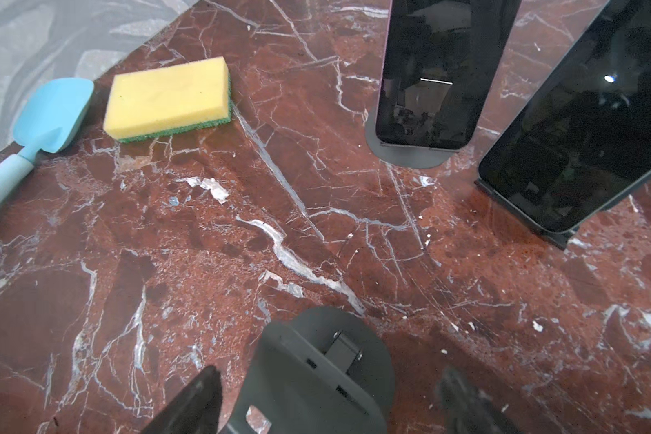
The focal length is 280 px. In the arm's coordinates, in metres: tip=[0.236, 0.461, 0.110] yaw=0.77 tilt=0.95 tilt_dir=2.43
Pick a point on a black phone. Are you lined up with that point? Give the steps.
Black phone: pixel (632, 99)
Going straight down, the gripper lands at: (341, 376)
Error right in the image ~ 0.158 m
Error up in the image ~ 0.118 m
Image right, in the arm's axes = (cos(yaw), sin(yaw)) = (cos(0.77), sin(0.77)) = (0.718, 0.696)
Image up, in the arm's axes = (-sin(yaw), cos(yaw)) = (-0.696, 0.718)
Move = error right * image right + error up * image up = 0.158 * (0.718, 0.696) + 0.118 * (-0.696, 0.718) = (0.031, 0.195) m
New position = tip + move = (0.236, 0.461) + (0.031, 0.195) = (0.267, 0.656) m
Length of the move = sqrt(0.031**2 + 0.195**2) = 0.197 m
Lined up (within 0.02 m)? 0.197 >= 0.02, so no
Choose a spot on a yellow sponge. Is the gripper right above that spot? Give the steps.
Yellow sponge: pixel (177, 99)
Going straight down, the gripper lands at: (341, 376)
Error right in the image ~ -0.149 m
Error up in the image ~ 0.223 m
Image right, in the arm's axes = (cos(yaw), sin(yaw)) = (cos(0.77), sin(0.77)) = (0.718, 0.696)
Image up, in the arm's axes = (-sin(yaw), cos(yaw)) = (-0.696, 0.718)
Move = error right * image right + error up * image up = -0.149 * (0.718, 0.696) + 0.223 * (-0.696, 0.718) = (-0.262, 0.056) m
New position = tip + move = (0.236, 0.461) + (-0.262, 0.056) = (-0.026, 0.517) m
Length of the move = sqrt((-0.262)**2 + 0.056**2) = 0.268 m
Lined up (within 0.02 m)? 0.268 >= 0.02, so no
